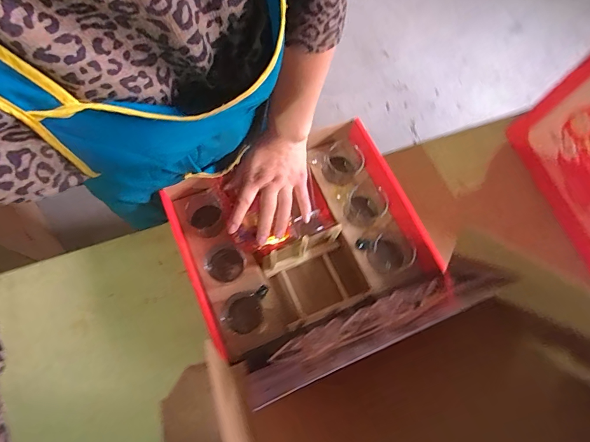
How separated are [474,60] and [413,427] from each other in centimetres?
173.8

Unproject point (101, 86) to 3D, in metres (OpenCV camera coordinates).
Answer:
(-0.121, -0.084, 0.225)

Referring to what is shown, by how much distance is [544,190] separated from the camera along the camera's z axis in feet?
2.369

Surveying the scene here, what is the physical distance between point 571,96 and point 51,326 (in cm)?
90.1

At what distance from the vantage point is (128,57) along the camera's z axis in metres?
0.236

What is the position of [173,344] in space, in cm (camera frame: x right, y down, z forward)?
(-20.2, 20.4, 60.5)

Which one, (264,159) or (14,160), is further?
(264,159)

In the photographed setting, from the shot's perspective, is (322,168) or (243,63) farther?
(322,168)

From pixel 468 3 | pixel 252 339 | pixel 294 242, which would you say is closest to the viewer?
pixel 252 339

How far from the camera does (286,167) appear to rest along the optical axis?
0.557 metres

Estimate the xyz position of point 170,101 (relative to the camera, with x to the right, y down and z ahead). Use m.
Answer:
(-0.096, -0.091, 0.281)

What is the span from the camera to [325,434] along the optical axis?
50.9cm

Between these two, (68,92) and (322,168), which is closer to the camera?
(68,92)

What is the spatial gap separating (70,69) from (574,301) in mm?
437

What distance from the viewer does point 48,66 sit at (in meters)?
0.196

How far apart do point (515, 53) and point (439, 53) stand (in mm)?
326

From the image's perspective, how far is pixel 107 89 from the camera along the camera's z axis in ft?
0.754

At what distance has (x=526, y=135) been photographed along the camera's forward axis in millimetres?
725

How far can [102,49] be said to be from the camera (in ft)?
0.718

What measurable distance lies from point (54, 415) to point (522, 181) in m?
0.885

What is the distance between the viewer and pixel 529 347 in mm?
436

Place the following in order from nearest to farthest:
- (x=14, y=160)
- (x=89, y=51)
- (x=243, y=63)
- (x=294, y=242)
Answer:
(x=89, y=51)
(x=14, y=160)
(x=243, y=63)
(x=294, y=242)

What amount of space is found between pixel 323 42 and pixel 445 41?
165.2 cm
